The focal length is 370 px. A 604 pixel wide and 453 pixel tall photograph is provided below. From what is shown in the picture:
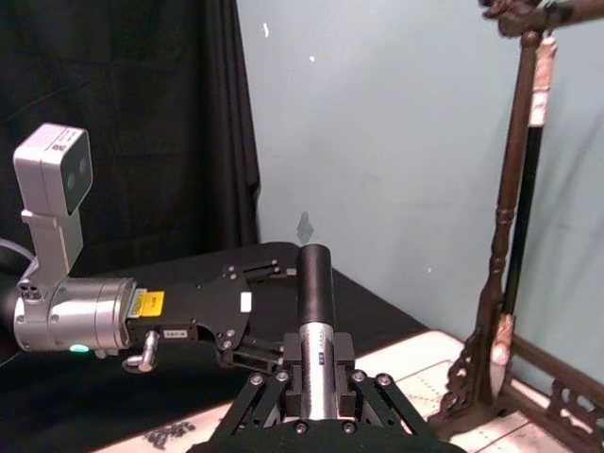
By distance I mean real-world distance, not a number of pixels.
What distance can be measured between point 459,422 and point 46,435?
37.9 cm

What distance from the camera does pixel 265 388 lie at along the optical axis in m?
0.141

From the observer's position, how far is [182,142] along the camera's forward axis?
869 millimetres

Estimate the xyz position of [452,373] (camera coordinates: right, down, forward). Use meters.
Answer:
(0.130, 0.125, 0.314)

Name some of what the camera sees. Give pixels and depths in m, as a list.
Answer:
- marker (313, 284): 0.170 m
- black curtain (124, 113): 0.783 m

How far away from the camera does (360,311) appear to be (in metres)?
0.549

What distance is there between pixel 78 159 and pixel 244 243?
0.740 meters

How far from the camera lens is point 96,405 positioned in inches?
14.86

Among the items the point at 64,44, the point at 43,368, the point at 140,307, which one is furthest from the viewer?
the point at 64,44

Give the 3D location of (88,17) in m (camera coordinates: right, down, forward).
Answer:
(-0.406, -0.402, 0.706)

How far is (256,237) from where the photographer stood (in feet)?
3.236

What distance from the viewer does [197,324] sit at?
0.290m

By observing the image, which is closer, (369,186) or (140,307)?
(140,307)

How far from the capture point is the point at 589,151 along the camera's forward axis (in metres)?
0.314

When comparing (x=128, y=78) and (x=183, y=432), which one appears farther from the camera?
(x=128, y=78)

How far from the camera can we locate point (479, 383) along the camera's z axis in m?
0.320

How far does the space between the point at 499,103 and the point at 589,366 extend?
26.8 centimetres

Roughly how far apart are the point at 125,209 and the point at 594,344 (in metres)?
0.835
